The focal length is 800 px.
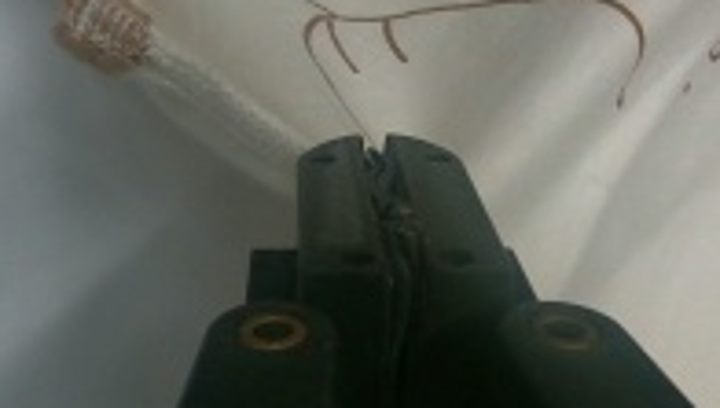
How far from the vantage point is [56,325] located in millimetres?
153

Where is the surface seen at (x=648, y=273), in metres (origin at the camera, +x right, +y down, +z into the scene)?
(0.062, 0.015, 0.179)

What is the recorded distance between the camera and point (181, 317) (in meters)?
0.16

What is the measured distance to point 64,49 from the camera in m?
0.18

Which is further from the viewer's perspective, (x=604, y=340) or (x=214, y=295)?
(x=214, y=295)

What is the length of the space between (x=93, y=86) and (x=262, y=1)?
4.2 centimetres

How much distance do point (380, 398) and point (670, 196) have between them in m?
0.13

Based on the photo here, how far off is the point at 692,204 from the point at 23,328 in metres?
0.15

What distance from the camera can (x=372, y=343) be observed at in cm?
8.0

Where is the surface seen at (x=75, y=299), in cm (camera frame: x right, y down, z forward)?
(-5.7, 1.9, 15.5)

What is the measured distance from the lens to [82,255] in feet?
0.52

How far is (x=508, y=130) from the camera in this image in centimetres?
14.0

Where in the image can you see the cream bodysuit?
[655, 108]

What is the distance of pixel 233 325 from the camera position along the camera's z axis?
0.238ft

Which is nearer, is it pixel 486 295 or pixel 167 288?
pixel 486 295

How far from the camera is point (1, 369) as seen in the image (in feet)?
0.48

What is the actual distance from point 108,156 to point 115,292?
0.101ft
